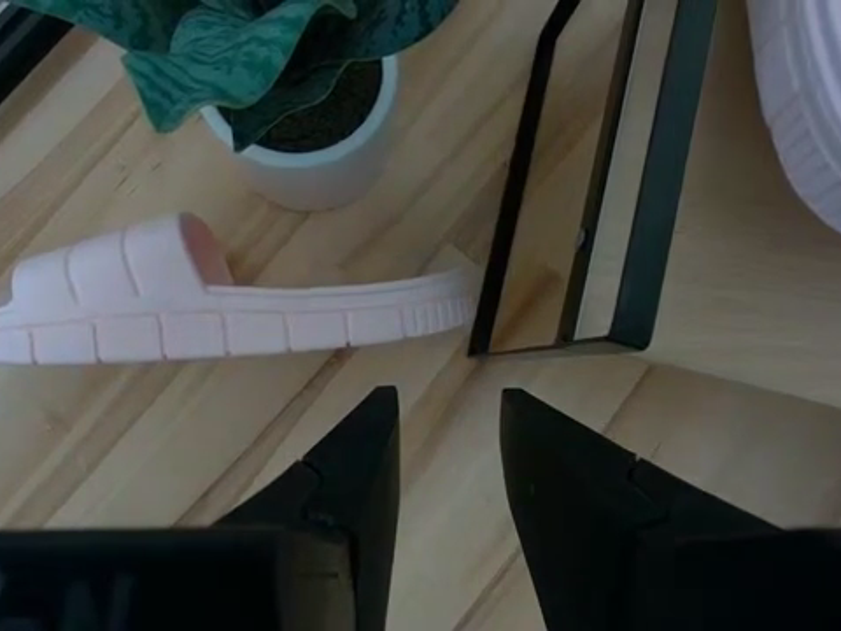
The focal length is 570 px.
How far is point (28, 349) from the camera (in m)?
0.220
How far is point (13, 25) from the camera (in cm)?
32.0
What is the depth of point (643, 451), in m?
0.323
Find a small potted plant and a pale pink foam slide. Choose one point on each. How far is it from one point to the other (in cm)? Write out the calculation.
Small potted plant: at (279, 67), depth: about 11.8 cm
Pale pink foam slide: at (127, 297), depth: about 22.5 cm
Offset across the image: about 9.4 cm
Depth offset = 22.5 - 11.8 = 10.7 cm
Distance = sqrt(offset across the image^2 + depth offset^2) = sqrt(9.4^2 + 10.7^2) = 14.2 cm
